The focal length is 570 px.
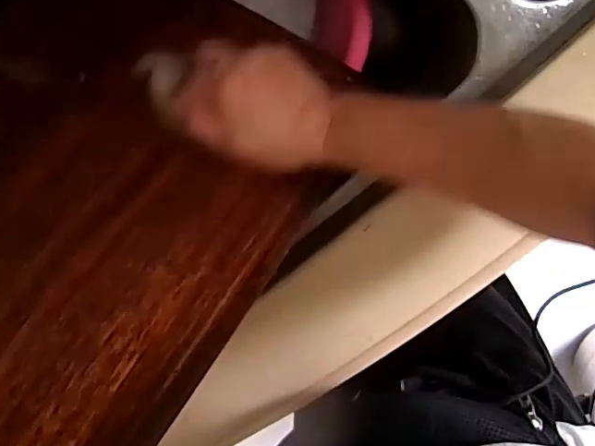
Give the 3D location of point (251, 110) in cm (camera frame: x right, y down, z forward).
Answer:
(-2.7, -6.8, 34.2)

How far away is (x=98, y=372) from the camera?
29.1 cm

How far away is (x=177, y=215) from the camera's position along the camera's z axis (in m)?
0.352

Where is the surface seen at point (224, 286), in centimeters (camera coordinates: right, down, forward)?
(-4.4, 3.9, 34.1)

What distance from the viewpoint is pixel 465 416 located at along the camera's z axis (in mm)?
397

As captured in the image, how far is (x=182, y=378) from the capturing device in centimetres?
31.0

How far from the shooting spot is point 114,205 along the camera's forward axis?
0.341 meters

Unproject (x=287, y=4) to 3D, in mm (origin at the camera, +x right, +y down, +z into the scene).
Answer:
(-4, -197, 492)

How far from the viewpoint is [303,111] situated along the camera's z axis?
347mm

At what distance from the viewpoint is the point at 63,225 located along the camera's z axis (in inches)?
12.77

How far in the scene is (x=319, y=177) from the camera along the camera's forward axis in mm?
405

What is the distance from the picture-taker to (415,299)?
0.413m
